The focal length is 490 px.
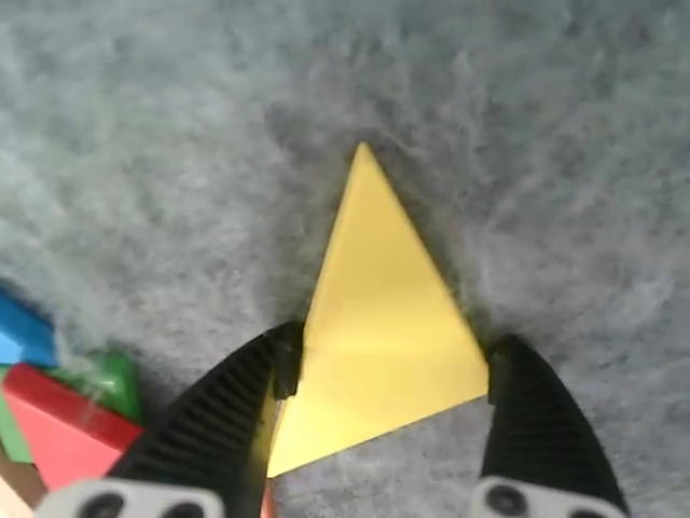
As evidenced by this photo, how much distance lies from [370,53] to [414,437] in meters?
0.098

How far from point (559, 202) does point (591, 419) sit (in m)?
0.064

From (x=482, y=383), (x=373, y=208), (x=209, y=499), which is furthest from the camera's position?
(x=482, y=383)

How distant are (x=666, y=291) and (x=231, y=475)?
0.301ft

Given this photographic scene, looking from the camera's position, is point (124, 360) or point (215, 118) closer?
point (215, 118)

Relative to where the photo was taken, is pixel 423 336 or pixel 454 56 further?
pixel 423 336

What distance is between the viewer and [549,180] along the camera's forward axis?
89 mm

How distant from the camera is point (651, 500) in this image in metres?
0.141

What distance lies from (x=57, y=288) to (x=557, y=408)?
107mm

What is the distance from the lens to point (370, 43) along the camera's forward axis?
0.078 meters

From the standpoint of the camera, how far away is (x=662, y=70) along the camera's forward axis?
0.078m

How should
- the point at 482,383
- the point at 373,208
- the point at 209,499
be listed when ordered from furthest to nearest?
the point at 482,383, the point at 373,208, the point at 209,499

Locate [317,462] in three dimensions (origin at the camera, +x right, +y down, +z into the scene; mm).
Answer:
(-6, 60, 140)

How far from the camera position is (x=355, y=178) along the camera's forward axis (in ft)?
0.294

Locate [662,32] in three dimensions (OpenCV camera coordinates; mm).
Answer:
(49, -34, 75)

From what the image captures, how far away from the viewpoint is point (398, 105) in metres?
0.083

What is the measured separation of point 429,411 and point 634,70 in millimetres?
82

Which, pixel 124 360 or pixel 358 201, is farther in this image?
pixel 124 360

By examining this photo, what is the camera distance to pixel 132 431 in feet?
0.402

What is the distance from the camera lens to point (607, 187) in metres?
0.089

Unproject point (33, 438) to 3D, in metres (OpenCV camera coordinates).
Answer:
(-0.073, 0.044, 0.117)

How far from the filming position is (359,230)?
9.4 cm

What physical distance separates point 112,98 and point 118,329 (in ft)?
0.182
